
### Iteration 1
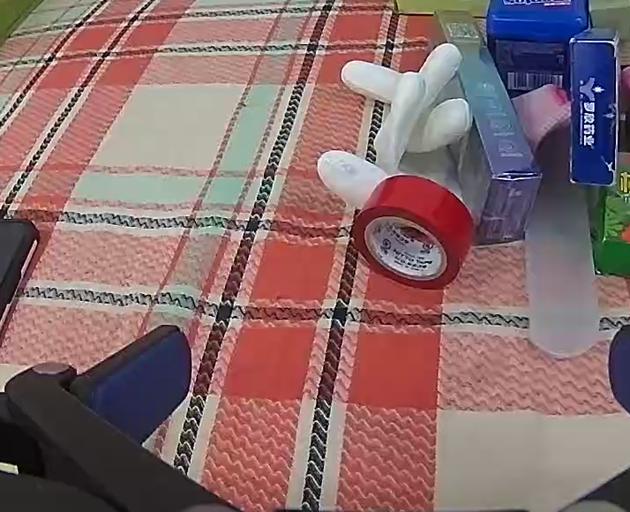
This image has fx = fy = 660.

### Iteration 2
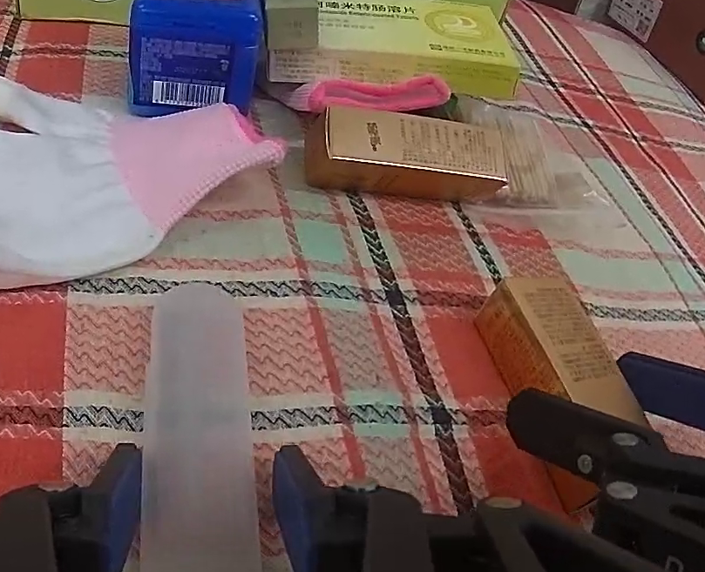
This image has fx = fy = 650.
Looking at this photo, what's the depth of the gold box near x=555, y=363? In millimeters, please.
199 millimetres or so.
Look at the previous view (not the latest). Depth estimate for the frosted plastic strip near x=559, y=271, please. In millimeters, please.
251 millimetres or so.
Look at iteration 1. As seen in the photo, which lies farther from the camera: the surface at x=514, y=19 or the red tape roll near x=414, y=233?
The surface at x=514, y=19, by depth.
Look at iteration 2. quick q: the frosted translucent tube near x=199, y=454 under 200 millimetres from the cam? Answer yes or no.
Yes
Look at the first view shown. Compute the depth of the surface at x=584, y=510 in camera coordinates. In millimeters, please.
The depth is 62 millimetres.
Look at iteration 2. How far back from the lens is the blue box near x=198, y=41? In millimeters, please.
Approximately 242 millimetres.
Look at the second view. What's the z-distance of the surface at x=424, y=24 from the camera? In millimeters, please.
About 298 millimetres from the camera.
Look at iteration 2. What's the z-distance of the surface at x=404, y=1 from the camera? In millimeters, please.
It's roughly 315 millimetres from the lens.
